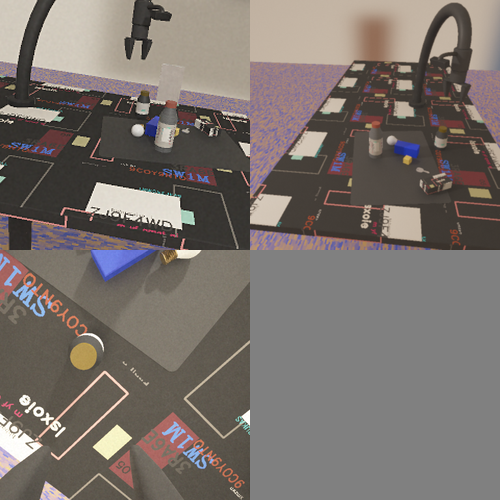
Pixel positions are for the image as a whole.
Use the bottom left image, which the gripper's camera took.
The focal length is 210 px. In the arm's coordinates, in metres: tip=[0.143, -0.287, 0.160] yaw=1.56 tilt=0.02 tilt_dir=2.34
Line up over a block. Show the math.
Block: pixel (122, 252)
Going straight down, the gripper lands at: (97, 382)
Error right in the image: about 0.035 m
Error up in the image: about 0.178 m
Image right, in the arm's axes = (cos(yaw), sin(yaw)) = (cos(1.56), sin(1.56)) = (0.011, 1.000)
Image up, in the arm's axes = (-sin(yaw), cos(yaw)) = (-1.000, 0.011)
Move = error right * image right + error up * image up = 0.035 * (0.011, 1.000) + 0.178 * (-1.000, 0.011) = (-0.178, 0.037) m
Goal = tip + move = (0.143, -0.287) + (-0.178, 0.037) = (-0.035, -0.250) m
Distance to move = sqrt((-0.178)^2 + 0.037^2) = 0.182 m
Lined up already (within 0.02 m)? 0.182 >= 0.02, so no
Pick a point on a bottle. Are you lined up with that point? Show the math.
Bottle: pixel (85, 351)
Going straight down, the gripper lands at: (97, 382)
Error right in the image: about -0.010 m
Error up in the image: about 0.064 m
Image right, in the arm's axes = (cos(yaw), sin(yaw)) = (cos(1.56), sin(1.56)) = (0.011, 1.000)
Image up, in the arm's axes = (-sin(yaw), cos(yaw)) = (-1.000, 0.011)
Move = error right * image right + error up * image up = -0.010 * (0.011, 1.000) + 0.064 * (-1.000, 0.011) = (-0.064, -0.009) m
Goal = tip + move = (0.143, -0.287) + (-0.064, -0.009) = (0.079, -0.296) m
Distance to move = sqrt((-0.064)^2 + (-0.009)^2) = 0.065 m
Lined up (within 0.02 m)? 0.065 >= 0.02, so no
